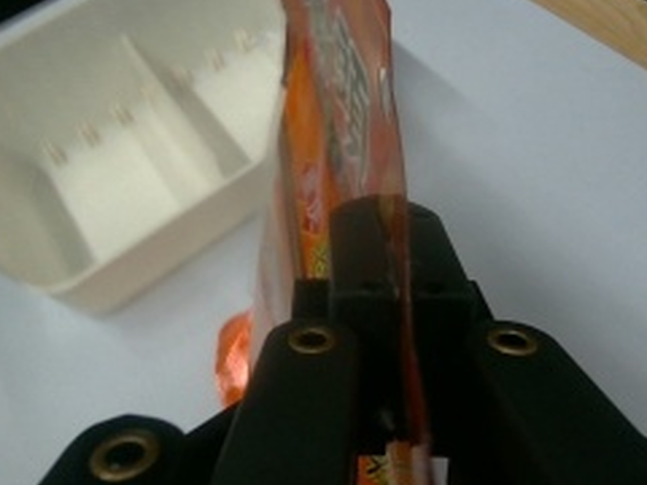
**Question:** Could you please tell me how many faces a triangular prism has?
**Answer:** A triangular prism has five faces.

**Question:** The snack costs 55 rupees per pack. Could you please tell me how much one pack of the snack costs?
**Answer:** 55 rupees

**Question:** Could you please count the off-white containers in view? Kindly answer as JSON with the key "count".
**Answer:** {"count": 1}

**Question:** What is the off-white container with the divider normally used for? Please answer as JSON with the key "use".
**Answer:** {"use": "holding and sorting small items"}

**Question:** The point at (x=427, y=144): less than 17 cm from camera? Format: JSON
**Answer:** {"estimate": false}

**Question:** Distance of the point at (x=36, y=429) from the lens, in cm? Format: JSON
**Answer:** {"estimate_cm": 31.2}

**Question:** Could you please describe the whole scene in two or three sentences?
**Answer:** A black gripper is holding an orange, shiny plastic packet upright over a white surface. To the left is an off-white container with a divider inside, and a small piece of shiny orange material lies near the gripper. A bit of wood-coloured surface shows in the top right corner.

